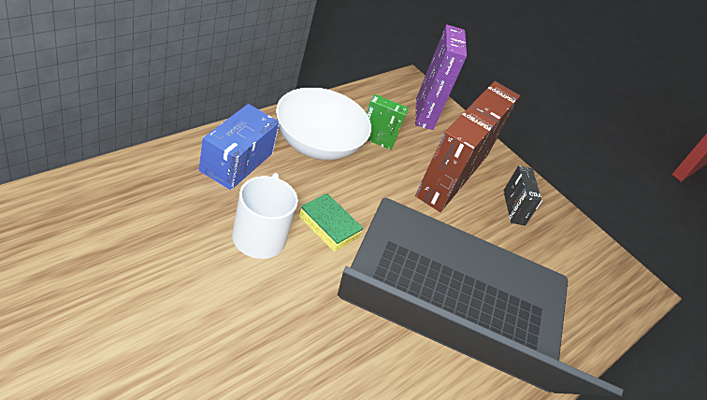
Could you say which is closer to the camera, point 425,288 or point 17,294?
point 17,294

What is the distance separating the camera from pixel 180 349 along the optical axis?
0.817m

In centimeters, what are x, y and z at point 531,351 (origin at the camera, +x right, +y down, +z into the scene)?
(19.9, 17.0, 71.5)

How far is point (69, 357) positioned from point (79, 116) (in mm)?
756

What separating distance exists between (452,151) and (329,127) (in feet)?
0.855

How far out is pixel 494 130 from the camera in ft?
3.625

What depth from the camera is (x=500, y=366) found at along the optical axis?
892mm

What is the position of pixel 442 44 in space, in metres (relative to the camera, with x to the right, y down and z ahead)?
(0.166, -0.290, 1.193)

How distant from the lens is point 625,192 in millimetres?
2731

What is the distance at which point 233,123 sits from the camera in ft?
3.359

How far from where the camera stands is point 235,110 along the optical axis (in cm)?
170.4

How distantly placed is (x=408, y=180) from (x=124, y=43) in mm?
666

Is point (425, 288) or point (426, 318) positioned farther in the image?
point (425, 288)

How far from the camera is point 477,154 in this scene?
109.4 cm

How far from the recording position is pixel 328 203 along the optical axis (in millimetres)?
1024

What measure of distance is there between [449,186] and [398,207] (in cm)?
9.1

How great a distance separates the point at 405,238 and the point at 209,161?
335 millimetres

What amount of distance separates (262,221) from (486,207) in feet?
1.489

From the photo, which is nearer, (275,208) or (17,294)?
(17,294)

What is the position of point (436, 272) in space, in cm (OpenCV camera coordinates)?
(12.9, 11.3, 99.9)

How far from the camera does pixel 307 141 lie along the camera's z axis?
1.146 m
